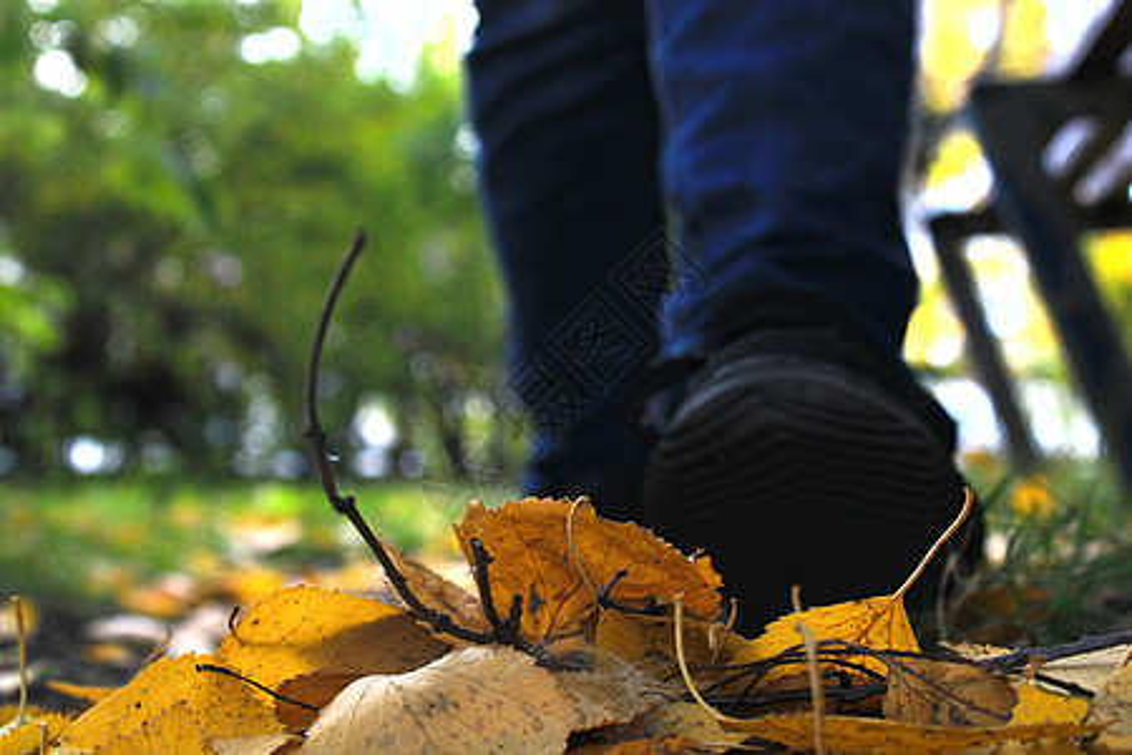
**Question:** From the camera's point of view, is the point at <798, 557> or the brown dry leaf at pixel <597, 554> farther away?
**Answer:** The point at <798, 557>.

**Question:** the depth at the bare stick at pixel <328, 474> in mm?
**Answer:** Approximately 344 mm.

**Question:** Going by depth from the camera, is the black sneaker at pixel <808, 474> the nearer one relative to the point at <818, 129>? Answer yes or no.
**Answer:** Yes.

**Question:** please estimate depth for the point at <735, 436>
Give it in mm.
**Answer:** Approximately 453 mm.

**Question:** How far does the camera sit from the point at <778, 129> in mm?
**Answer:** Approximately 532 mm.

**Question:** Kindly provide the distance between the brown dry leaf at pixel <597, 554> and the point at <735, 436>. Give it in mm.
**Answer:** Approximately 101 mm.

